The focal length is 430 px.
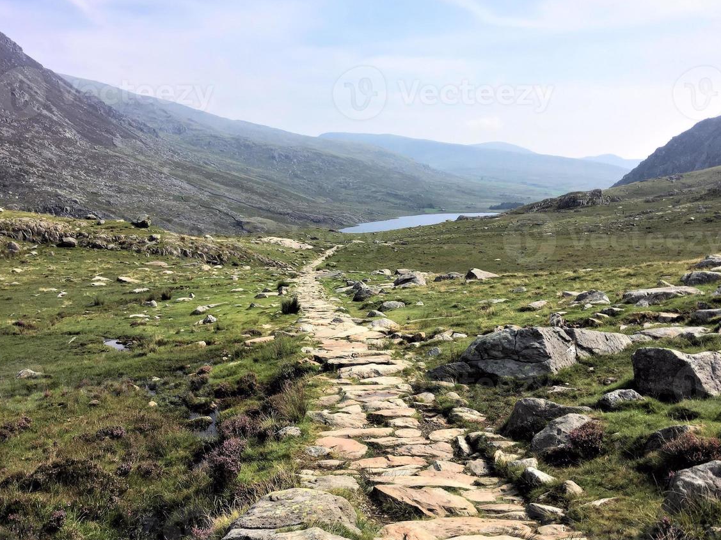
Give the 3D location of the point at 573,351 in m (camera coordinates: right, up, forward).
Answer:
(7.48, -2.89, 15.26)

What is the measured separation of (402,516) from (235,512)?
3110mm

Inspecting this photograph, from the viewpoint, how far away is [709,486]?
22.2 feet

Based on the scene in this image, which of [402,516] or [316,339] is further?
[316,339]

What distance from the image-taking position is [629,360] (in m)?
14.4

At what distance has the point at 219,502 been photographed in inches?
370

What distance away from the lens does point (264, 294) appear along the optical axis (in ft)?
130

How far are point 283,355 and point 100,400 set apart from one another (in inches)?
294

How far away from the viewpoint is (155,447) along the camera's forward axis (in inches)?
522

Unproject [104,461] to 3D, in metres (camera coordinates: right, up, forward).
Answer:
(-7.45, -5.57, 12.38)

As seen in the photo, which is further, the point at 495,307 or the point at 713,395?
the point at 495,307

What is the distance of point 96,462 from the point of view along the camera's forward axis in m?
12.1

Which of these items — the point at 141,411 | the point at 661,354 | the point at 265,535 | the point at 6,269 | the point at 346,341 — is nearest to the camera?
the point at 265,535

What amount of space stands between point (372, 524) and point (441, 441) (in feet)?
13.8

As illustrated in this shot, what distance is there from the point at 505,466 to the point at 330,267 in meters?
64.8

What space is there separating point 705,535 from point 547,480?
296 centimetres

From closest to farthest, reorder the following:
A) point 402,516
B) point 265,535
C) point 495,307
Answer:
point 265,535 < point 402,516 < point 495,307

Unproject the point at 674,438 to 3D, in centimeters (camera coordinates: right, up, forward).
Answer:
(615, -332, 859)

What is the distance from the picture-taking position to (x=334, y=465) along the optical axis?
396 inches

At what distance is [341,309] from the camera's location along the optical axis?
1242 inches

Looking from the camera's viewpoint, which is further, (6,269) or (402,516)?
(6,269)

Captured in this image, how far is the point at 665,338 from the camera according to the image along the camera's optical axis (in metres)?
15.5

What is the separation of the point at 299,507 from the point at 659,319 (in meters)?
17.3
